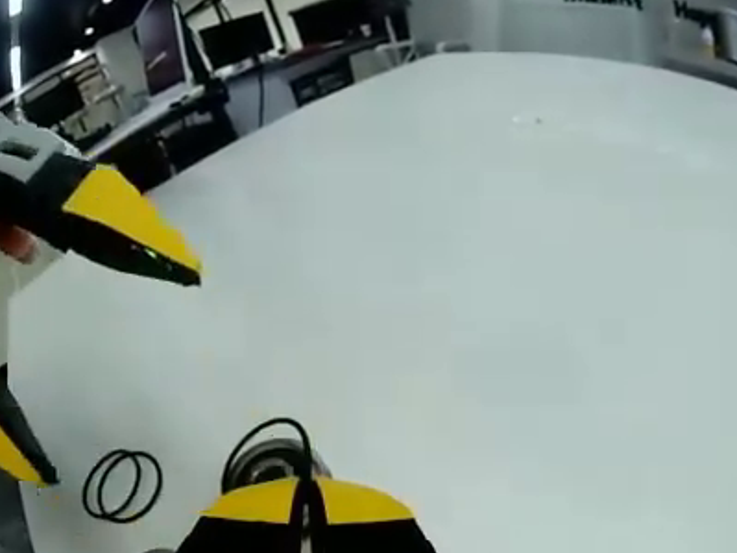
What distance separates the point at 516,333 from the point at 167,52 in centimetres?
76.4

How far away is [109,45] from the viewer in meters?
3.654

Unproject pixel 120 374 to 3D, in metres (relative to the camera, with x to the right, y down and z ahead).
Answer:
(-0.163, 0.066, 0.218)

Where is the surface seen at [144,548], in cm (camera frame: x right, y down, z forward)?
(-9.5, 12.4, 12.3)

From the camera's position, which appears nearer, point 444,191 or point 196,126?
point 444,191

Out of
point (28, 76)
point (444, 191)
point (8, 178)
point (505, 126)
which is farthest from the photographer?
point (28, 76)

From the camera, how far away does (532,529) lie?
113 millimetres

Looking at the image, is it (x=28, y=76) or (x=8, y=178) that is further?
(x=28, y=76)

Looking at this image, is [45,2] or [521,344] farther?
[45,2]

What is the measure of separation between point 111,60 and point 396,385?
568.9 centimetres

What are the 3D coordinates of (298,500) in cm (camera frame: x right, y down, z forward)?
(-1.6, 5.6, 8.5)

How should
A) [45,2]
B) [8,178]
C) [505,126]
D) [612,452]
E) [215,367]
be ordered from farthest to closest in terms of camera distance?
[45,2] → [505,126] → [215,367] → [612,452] → [8,178]

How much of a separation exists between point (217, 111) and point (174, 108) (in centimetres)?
17.1

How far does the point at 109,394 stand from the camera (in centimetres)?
20.4

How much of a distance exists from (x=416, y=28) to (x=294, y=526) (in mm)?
2554

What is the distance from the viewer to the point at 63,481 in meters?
0.151

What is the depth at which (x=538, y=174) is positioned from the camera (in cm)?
30.9

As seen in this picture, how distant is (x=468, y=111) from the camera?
18.62 inches

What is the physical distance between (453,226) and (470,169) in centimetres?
9.5

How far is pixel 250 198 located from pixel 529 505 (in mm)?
369

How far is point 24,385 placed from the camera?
22.6 centimetres

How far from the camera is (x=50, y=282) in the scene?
1.252ft

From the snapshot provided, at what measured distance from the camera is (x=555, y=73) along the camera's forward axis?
0.603 metres
